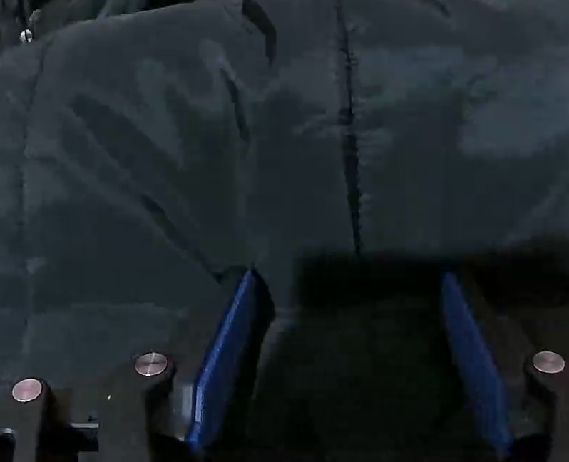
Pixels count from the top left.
> What's the distance from my viewpoint to the spot at pixel (224, 160)? (in metres) Round it. Use a full sentence.
In camera coordinates, the spot at pixel (224, 160) has a depth of 0.11 m.
> Give me the range from the camera to the spot at pixel (136, 196). (in metres) Round it. Use a full sentence.
From where the picture was taken, the spot at pixel (136, 196) is about 0.12 m away.
> Could you estimate how far the spot at pixel (159, 224) is from the camera? (in metres) Round it. Use a full sentence.
Along the camera's viewing axis, the spot at pixel (159, 224) is 0.12 m out.
